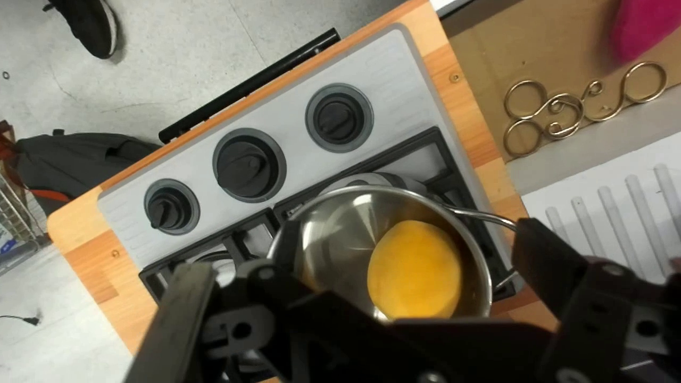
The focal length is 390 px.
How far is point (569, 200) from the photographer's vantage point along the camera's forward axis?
0.28 meters

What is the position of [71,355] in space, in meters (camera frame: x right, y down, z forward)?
(-0.809, 0.492, 1.176)

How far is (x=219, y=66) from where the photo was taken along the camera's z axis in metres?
0.86

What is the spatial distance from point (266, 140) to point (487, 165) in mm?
163

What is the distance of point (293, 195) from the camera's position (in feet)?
0.99

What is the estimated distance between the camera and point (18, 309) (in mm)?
1159

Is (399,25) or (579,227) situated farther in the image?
(579,227)

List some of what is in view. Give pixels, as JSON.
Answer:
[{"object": "pot", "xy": [332, 229]}]

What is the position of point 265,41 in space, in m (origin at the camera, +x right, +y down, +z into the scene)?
(-0.157, -0.319, 0.826)

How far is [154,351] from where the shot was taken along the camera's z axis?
79 mm

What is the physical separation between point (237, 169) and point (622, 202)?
0.900 ft

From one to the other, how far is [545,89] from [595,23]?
0.06m

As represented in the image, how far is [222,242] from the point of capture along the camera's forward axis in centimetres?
32.1

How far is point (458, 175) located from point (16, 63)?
112.0cm

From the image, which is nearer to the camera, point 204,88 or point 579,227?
point 579,227

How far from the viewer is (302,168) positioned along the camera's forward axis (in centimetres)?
29.5

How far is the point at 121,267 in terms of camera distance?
0.37 meters

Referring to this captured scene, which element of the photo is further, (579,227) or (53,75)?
(53,75)
